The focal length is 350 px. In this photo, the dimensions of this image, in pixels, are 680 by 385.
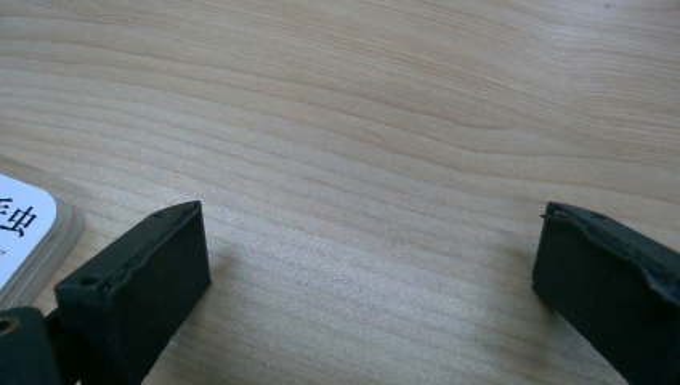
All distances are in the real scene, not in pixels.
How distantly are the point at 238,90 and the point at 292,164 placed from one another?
0.126 feet

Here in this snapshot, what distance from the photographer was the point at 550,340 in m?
0.089

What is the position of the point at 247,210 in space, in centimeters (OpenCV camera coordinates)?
(-2.8, 0.6, 10.6)

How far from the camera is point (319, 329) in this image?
0.091 meters

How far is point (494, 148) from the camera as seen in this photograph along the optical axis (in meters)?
0.115

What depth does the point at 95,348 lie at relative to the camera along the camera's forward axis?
0.053 metres

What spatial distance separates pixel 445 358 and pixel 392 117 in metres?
0.076

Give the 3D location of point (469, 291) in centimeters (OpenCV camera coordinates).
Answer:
(3.5, 2.7, 9.5)

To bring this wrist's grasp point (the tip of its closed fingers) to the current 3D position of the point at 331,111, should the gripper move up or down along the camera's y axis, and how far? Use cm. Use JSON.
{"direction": "up", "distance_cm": 3.5}

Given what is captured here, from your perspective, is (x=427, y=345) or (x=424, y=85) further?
(x=424, y=85)

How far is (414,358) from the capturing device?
87 millimetres

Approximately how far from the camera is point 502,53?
134 mm

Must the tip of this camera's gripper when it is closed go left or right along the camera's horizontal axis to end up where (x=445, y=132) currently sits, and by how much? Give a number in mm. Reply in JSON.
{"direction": "right", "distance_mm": 27}

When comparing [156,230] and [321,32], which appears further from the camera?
[321,32]

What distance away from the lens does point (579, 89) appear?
4.96 inches

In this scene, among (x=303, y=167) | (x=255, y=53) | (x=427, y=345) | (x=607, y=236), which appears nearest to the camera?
(x=607, y=236)

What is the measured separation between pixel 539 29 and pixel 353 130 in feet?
0.300

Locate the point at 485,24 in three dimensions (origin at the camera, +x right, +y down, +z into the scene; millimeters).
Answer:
(60, -68, 142)

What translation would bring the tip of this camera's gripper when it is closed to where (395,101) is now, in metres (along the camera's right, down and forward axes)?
(0.011, -0.039, 0.011)

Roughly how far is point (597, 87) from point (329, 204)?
108mm

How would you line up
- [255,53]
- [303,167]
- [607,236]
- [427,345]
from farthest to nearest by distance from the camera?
[255,53] > [303,167] > [427,345] > [607,236]

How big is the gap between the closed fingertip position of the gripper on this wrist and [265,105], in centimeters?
5.3

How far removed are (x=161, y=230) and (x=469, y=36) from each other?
13.2 centimetres

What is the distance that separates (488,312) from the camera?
92 millimetres

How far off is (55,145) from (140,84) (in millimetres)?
35

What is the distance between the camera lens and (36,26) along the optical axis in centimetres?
14.3
